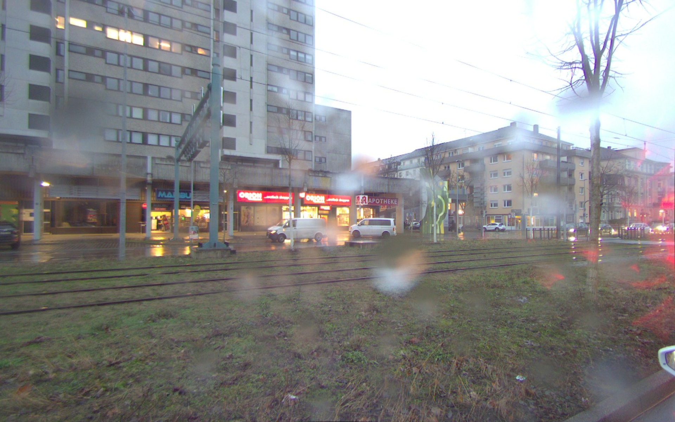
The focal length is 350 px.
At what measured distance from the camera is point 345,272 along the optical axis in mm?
8675

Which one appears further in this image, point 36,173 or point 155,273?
point 36,173

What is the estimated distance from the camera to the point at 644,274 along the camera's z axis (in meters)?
8.46

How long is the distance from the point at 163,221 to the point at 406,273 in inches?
1358

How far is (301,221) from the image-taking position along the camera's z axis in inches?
1160

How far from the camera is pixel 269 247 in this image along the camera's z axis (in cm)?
1628

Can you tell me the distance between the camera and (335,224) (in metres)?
46.3

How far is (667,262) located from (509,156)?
58.0 meters

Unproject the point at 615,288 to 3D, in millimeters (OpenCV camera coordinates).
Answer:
(5488, 1432, 6894)

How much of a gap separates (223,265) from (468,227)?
167 ft

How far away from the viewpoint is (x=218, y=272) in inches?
337

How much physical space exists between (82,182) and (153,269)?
25.2m

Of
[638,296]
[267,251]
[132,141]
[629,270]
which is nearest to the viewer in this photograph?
[638,296]

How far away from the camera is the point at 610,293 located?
6542mm

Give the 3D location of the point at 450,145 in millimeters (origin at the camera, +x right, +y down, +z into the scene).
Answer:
(24493, -14440, 76463)

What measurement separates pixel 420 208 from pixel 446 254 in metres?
32.6

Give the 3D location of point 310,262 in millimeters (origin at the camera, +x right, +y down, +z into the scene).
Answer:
(-924, 1457, 10703)

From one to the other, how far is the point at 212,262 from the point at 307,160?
40.9 meters

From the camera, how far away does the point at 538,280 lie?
7.85 metres

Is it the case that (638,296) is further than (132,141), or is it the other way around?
(132,141)

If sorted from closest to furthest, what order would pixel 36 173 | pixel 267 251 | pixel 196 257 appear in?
1. pixel 196 257
2. pixel 267 251
3. pixel 36 173

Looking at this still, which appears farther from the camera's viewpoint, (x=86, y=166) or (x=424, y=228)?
(x=424, y=228)

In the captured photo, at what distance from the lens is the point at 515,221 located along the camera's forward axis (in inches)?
2538
